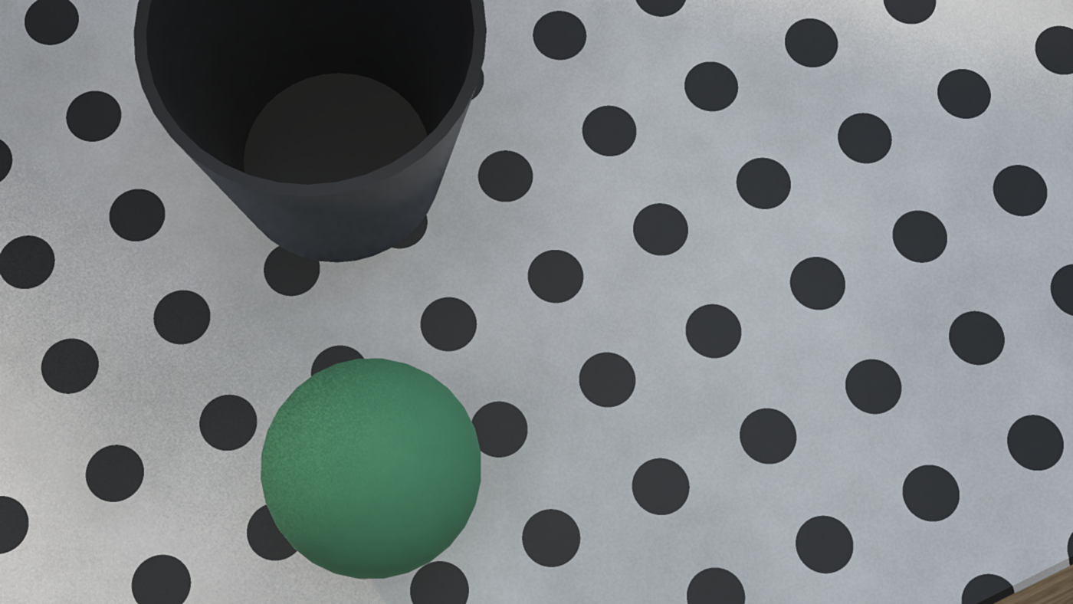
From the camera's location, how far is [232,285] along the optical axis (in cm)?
51.6

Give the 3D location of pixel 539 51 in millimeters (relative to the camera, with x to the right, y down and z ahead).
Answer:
(1, -74, 539)

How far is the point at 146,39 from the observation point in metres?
0.440

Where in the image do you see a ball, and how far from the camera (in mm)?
(371,468), 445 mm

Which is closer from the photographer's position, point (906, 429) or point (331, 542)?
point (331, 542)

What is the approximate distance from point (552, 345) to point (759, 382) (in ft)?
0.193

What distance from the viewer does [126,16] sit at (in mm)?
539

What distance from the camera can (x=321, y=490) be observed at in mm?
447

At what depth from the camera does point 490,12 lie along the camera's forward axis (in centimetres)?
54.2

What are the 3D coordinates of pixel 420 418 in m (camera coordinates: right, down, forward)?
(-0.029, 0.029, 0.453)

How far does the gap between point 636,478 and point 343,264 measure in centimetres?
10.2

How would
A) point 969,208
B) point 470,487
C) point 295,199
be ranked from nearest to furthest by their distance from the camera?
point 295,199 < point 470,487 < point 969,208

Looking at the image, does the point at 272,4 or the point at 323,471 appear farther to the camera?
the point at 272,4

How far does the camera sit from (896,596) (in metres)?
0.496

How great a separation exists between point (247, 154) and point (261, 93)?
1.8 centimetres

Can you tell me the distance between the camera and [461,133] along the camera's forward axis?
531 millimetres

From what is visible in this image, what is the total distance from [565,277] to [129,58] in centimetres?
14.3

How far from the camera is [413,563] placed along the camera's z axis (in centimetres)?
46.2
